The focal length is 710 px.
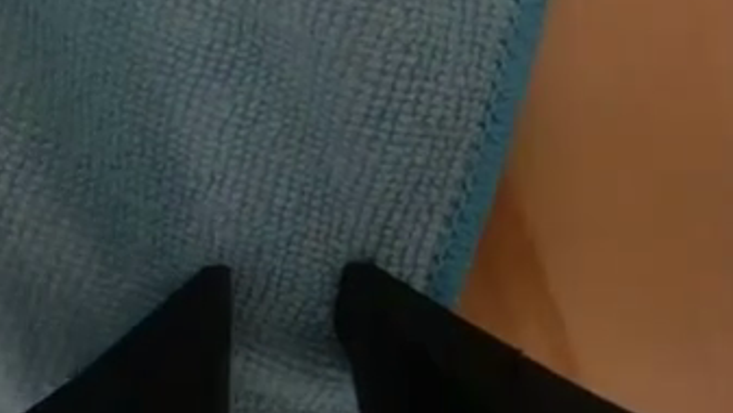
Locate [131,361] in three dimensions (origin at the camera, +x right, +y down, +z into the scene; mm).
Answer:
(-24, 16, 69)

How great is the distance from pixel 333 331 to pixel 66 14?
0.211ft

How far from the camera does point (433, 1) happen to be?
0.10m

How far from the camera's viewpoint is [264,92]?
0.339 feet

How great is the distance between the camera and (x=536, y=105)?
107 mm

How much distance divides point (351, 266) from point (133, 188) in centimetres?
3.6

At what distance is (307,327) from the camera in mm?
113

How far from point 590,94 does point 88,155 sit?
2.92 inches

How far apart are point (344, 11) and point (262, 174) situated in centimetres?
2.7

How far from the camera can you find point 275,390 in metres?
0.12

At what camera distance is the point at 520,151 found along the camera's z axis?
0.360 feet

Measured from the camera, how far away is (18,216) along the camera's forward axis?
104mm

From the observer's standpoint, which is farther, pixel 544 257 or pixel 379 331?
pixel 544 257

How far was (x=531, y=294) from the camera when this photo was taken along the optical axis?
114 mm

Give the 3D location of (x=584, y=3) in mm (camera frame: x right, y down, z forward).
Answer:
(29, -28, 102)

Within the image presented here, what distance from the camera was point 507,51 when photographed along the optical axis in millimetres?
105

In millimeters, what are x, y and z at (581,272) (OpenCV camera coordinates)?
(31, 10, 112)

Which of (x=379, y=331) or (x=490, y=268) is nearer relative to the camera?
(x=379, y=331)

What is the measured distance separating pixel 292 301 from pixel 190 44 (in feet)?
0.14

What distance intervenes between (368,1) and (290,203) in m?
0.03
